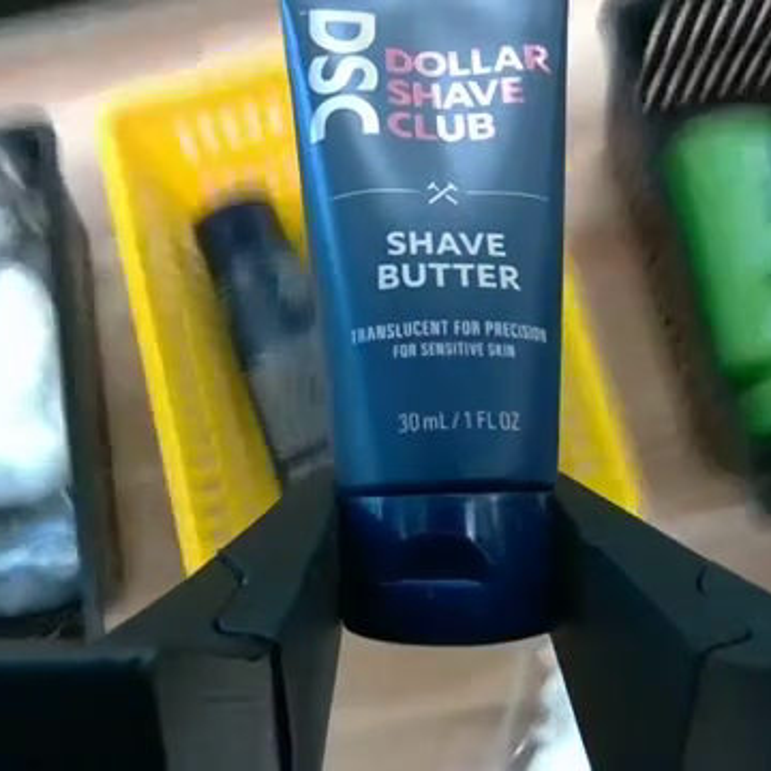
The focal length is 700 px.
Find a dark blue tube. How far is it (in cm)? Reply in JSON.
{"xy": [427, 78], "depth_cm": 9.1}
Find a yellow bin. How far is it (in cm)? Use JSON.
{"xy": [200, 146], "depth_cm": 21.2}
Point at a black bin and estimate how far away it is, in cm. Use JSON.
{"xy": [714, 54], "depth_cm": 22.3}
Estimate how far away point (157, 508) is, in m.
0.232
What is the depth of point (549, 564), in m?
0.091
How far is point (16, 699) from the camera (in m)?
0.035
